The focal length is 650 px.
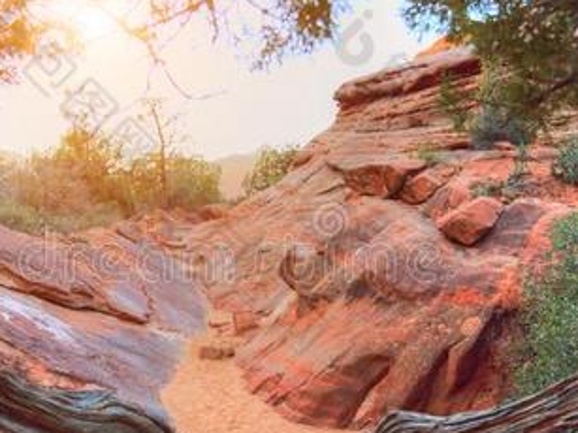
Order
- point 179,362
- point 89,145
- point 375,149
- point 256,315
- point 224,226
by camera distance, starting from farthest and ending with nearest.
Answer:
point 89,145, point 224,226, point 375,149, point 256,315, point 179,362

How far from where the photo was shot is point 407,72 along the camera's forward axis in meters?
20.3

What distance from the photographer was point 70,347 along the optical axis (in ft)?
31.7

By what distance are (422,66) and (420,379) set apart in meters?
12.8

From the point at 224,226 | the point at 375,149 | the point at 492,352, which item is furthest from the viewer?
the point at 224,226

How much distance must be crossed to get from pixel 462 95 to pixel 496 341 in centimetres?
672

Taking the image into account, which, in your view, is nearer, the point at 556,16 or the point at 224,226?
the point at 556,16

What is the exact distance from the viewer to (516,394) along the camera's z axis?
24.8 feet

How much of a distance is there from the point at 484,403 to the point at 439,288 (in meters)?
1.85

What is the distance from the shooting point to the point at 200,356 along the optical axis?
1203cm

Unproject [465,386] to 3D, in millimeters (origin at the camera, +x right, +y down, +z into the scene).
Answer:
(2283, 2223, 8577)

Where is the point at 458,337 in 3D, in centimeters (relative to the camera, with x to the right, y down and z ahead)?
(221, 161, 873)

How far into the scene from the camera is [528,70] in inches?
87.7

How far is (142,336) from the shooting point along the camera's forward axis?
12120mm

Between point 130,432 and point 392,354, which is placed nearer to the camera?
point 130,432

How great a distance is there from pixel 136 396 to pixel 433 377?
425 centimetres

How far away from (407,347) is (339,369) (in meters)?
1.05

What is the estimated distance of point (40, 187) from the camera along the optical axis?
25854mm

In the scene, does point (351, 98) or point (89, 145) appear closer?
point (351, 98)

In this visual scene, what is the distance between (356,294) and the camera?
1064 cm

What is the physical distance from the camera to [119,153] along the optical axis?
93.1 feet

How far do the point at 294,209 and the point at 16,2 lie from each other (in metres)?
15.2

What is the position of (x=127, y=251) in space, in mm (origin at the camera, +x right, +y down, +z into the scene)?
(-4414, 956, 17482)
